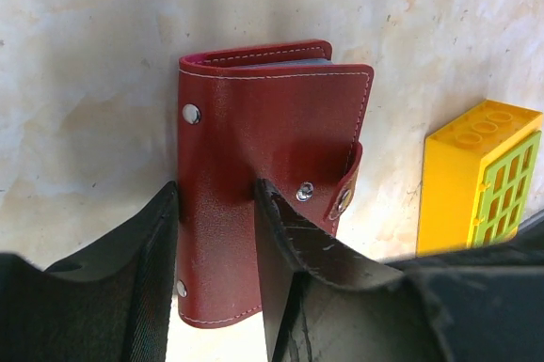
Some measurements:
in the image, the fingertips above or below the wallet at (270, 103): below
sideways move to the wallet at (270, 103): 1.8 cm right
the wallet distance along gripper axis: 1.6 cm
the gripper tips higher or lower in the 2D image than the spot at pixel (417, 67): lower
